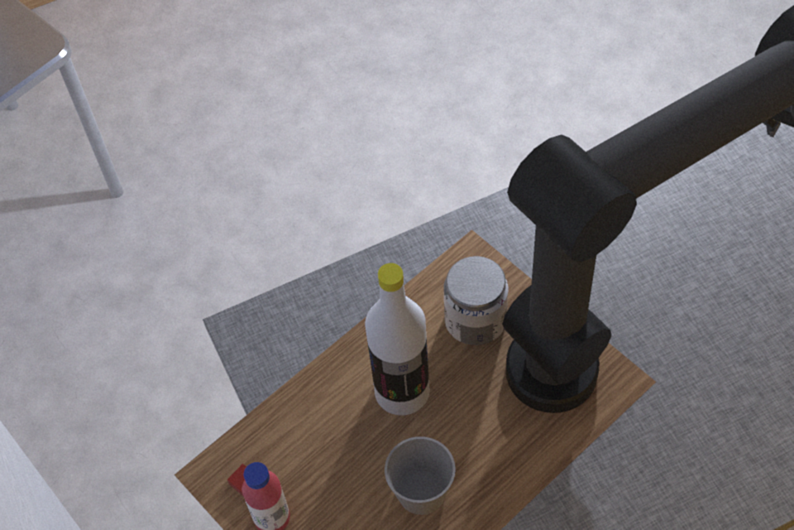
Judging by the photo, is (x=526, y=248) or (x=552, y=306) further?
(x=526, y=248)

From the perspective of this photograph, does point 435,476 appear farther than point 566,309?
Yes

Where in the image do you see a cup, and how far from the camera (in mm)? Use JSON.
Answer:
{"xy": [420, 474], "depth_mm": 1618}

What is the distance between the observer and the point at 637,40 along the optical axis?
285.1 centimetres

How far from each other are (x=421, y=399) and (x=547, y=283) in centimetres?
30.5

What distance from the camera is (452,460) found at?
1.549m

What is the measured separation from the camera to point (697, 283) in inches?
69.31

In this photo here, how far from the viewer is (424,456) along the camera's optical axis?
5.234ft

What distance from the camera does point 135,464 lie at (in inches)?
91.79

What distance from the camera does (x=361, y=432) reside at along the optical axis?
1.659 metres

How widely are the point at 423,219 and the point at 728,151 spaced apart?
2.803 feet

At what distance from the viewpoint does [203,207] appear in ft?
8.701

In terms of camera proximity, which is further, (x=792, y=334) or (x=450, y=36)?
(x=450, y=36)

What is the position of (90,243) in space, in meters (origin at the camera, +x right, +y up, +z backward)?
(-0.656, 0.047, -2.616)

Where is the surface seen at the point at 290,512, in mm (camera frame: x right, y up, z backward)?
(-139, -324, -1602)

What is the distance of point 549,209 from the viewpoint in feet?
4.300

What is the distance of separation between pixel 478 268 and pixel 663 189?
368 mm

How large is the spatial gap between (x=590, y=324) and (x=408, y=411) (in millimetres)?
286
